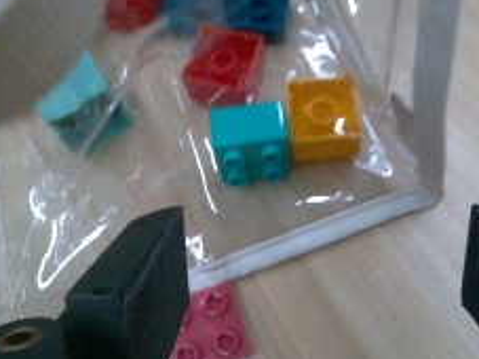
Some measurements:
the dark blue plastic building brick near column 245, row 5 z-depth: 0.241 meters
width across the teal brick near column 247, row 127: 0.030 meters
